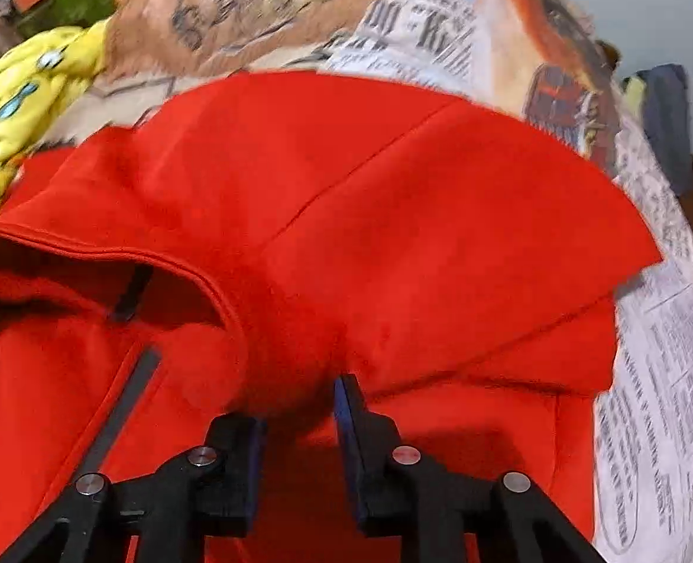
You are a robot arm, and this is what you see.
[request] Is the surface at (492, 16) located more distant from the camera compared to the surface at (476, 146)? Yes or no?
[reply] Yes
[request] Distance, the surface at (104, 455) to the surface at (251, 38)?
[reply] 48.3 centimeters
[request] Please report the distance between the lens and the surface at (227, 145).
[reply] 17.3 centimeters
